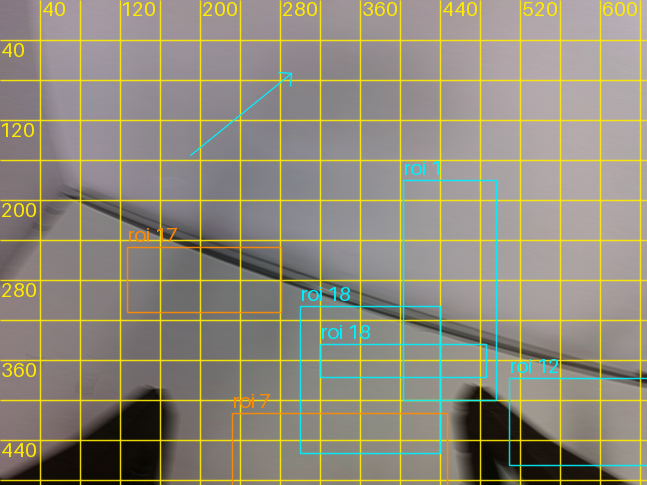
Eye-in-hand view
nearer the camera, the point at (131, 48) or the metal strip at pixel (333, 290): The point at (131, 48).
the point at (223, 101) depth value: 26.5cm.
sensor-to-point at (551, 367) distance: 40.7cm.
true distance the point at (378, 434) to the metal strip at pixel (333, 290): 17.4cm.
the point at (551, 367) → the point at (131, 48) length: 64.6cm.
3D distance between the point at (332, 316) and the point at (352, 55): 26.6cm.
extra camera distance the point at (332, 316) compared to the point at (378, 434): 7.2cm.
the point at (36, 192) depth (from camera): 32.4cm.
